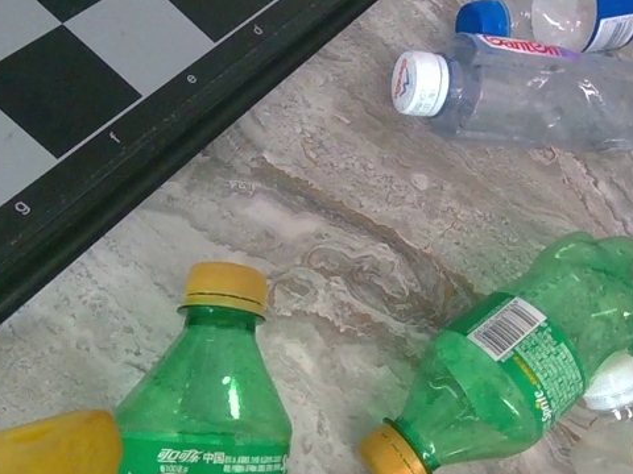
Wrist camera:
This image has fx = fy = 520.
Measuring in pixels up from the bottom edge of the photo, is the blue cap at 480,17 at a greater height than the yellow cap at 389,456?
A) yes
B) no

A

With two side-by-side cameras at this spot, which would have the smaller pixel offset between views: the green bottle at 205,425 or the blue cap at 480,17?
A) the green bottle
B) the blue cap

B

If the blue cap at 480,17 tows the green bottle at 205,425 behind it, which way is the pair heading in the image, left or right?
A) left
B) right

B

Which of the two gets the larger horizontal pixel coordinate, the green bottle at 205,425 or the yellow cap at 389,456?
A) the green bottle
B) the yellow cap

B

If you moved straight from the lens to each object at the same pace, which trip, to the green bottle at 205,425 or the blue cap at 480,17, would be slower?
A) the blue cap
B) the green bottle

A

